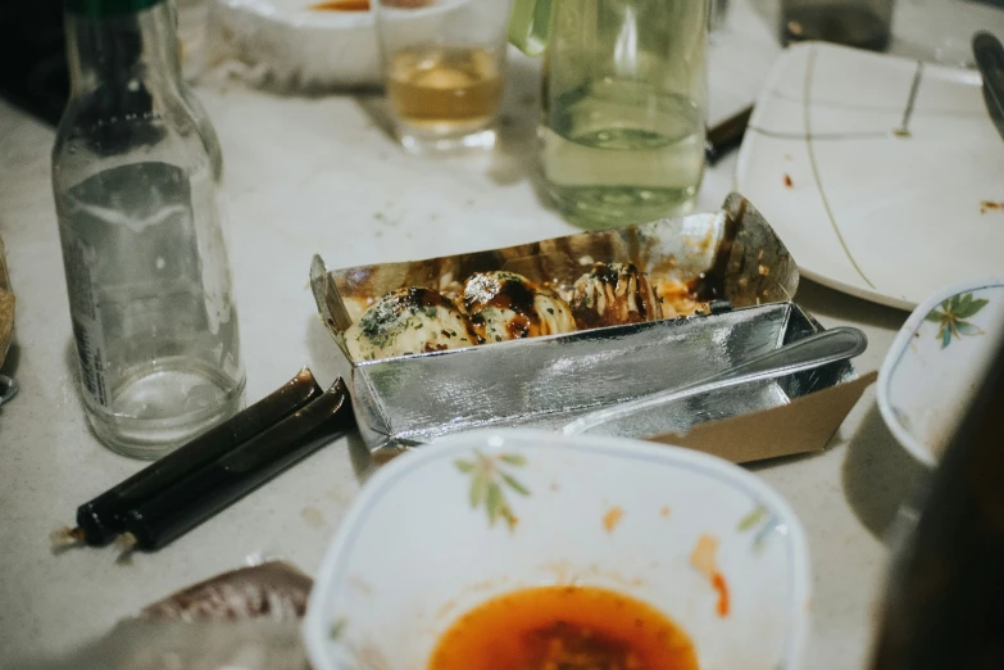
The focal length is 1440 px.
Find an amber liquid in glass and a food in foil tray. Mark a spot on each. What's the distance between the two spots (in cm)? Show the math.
Amber liquid in glass: pixel (445, 87), depth ≈ 76.2 cm
Food in foil tray: pixel (514, 309), depth ≈ 57.0 cm
Offset across the image ≈ 12.6 cm
Depth offset = 76.2 − 57.0 = 19.2 cm
Straight-line distance = √(offset across the image² + depth offset²) = √(12.6² + 19.2²) = 23.0 cm
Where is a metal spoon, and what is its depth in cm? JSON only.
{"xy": [741, 375], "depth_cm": 54.4}
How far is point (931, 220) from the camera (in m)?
0.697
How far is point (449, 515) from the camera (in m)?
0.479
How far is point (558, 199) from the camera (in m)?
0.711
